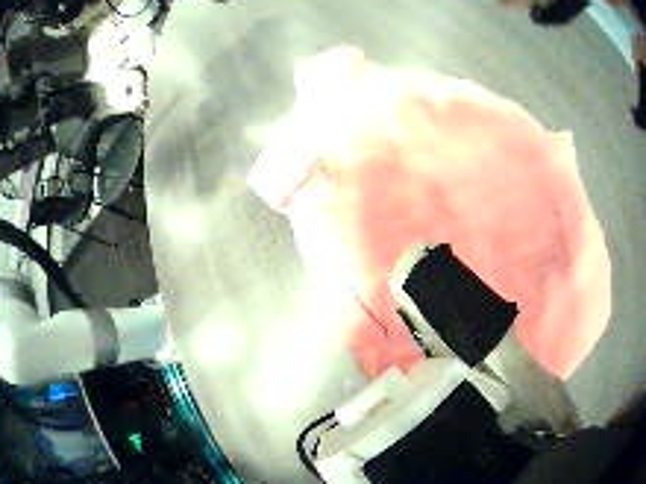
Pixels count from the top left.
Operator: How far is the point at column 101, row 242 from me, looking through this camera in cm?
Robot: That's 128cm.
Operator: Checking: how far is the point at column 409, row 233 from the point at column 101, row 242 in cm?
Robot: Somewhere around 220cm.
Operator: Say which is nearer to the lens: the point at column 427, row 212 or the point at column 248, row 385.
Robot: The point at column 427, row 212 is the nearer one.
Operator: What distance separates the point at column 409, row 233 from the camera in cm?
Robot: I'd estimate 15cm.
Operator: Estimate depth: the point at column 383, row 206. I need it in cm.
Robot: That's 15cm.
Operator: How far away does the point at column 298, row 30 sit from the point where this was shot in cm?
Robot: Approximately 24cm.
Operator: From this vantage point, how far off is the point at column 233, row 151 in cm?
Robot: About 24cm from the camera.
